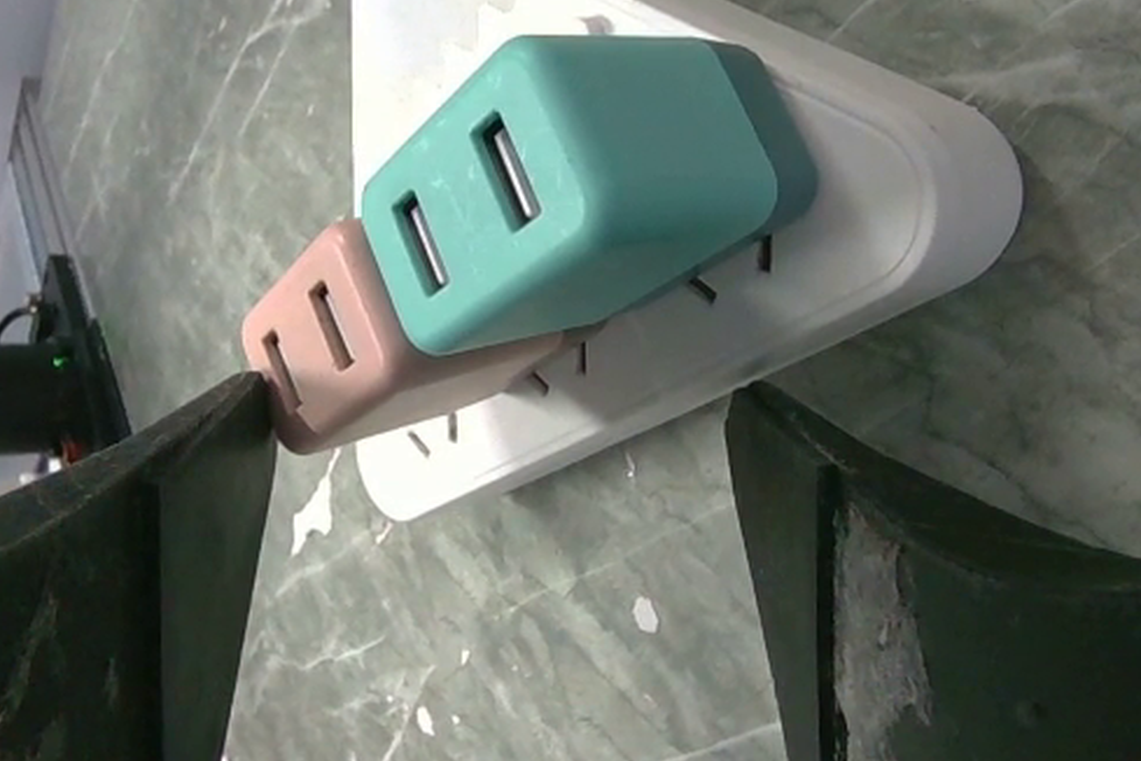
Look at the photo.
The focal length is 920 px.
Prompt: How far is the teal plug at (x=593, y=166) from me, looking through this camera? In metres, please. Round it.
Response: It's roughly 0.09 metres from the lens.

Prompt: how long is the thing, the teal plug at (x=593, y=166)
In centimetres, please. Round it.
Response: 5 centimetres, roughly.

